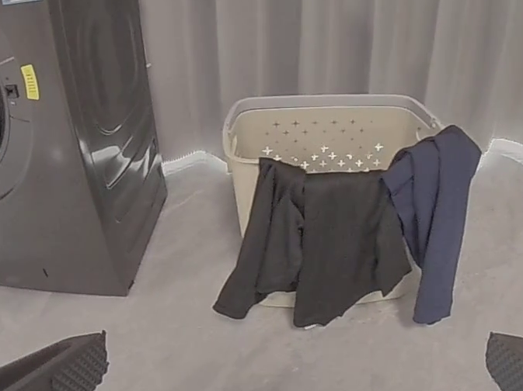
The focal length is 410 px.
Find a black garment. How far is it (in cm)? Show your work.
Location: (323, 237)
Opposite edges: (244, 237), (409, 260)
Size in pixels = √((409 - 244)² + (260 - 237)²) = 167 px
Actual size ≈ 27.1 cm
Distance from the camera = focal length · actual size / size in pixels = 410 · 27.1 / 167 = 66.5 cm
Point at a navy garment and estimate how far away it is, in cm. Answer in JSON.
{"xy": [427, 180], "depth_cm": 60.5}
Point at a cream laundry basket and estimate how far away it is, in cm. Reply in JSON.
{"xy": [319, 134], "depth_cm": 87.4}
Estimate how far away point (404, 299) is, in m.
0.799
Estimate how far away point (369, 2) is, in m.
1.052
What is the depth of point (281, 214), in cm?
60.8
